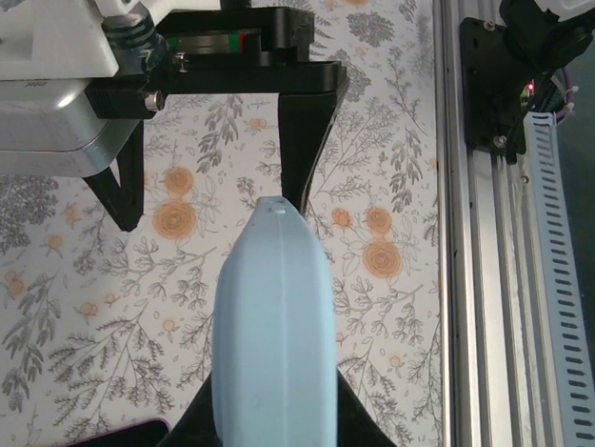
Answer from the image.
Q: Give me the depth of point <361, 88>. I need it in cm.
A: 48.5 centimetres.
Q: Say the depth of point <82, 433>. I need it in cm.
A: Depth: 30.0 centimetres.
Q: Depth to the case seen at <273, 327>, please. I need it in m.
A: About 0.063 metres.
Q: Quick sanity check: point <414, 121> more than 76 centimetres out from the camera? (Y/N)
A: N
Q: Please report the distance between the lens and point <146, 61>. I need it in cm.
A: Point <146, 61> sits about 9.9 centimetres away.
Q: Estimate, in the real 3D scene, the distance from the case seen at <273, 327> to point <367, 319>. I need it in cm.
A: 33.9 centimetres or so.
